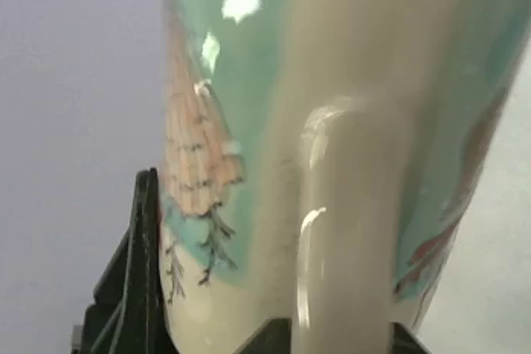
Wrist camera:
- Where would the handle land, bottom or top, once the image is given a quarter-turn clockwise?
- Bottom.
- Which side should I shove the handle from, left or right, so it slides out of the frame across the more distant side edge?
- Right.
